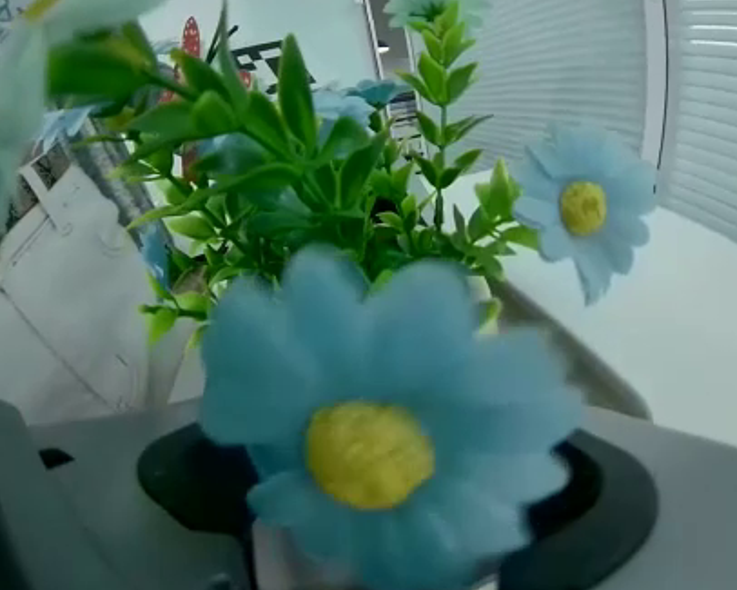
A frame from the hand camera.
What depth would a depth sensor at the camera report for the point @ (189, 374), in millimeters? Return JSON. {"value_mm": 224}
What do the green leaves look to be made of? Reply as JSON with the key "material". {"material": "plastic"}
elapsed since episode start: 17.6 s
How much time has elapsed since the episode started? 17.6 s have elapsed since the episode started.
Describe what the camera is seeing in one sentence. A close-up of light blue daisy-like flowers with yellow centers and green leaves, with dark gripper parts at the bottom and window blinds in the background.
